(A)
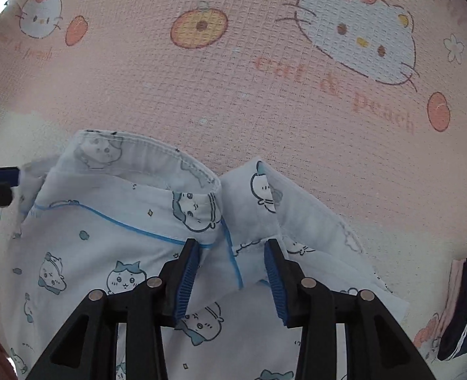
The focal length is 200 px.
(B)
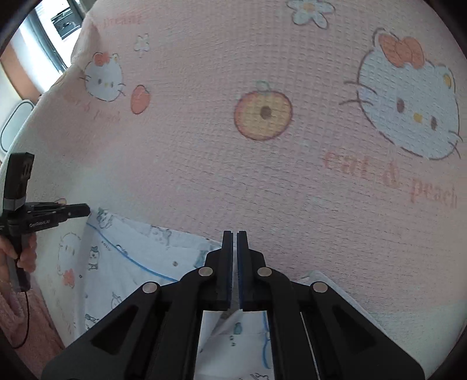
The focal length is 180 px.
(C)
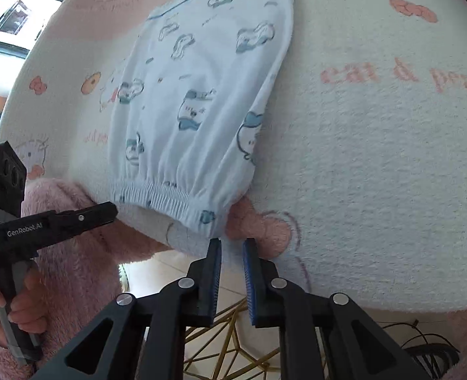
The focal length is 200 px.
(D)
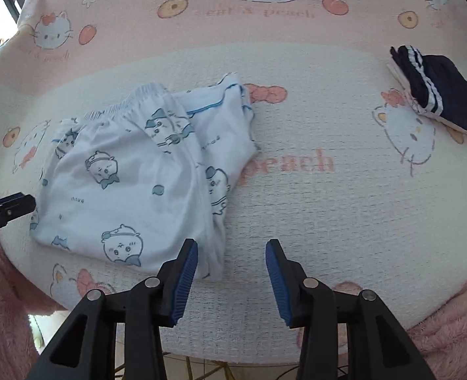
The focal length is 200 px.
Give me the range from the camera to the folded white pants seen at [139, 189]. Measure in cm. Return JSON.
{"answer_cm": 16.1}

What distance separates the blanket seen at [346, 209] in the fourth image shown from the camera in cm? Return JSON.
{"answer_cm": 15.7}

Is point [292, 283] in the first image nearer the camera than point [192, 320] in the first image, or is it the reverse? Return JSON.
{"answer": "point [292, 283] in the first image"}

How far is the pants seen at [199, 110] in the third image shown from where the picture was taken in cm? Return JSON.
{"answer_cm": 14.0}

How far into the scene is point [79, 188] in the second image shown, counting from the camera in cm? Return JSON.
{"answer_cm": 26.8}

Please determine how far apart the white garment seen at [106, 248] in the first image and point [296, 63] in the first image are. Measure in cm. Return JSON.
{"answer_cm": 23.1}

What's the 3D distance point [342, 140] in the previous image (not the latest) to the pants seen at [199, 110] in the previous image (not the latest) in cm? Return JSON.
{"answer_cm": 10.0}

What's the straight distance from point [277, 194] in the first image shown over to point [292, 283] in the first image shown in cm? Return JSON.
{"answer_cm": 6.0}

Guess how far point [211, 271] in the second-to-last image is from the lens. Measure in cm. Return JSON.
{"answer_cm": 8.8}

